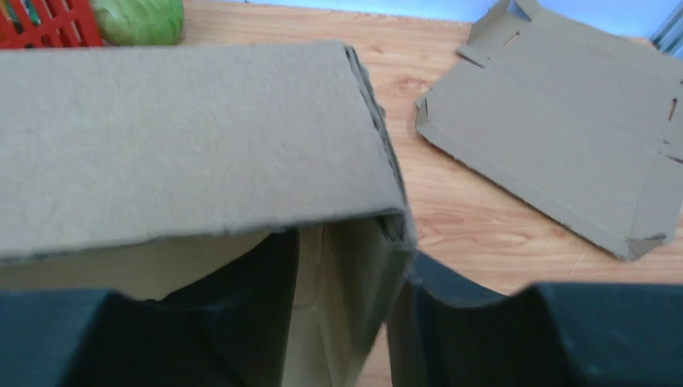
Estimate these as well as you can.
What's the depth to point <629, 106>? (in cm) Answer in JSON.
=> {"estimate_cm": 39}
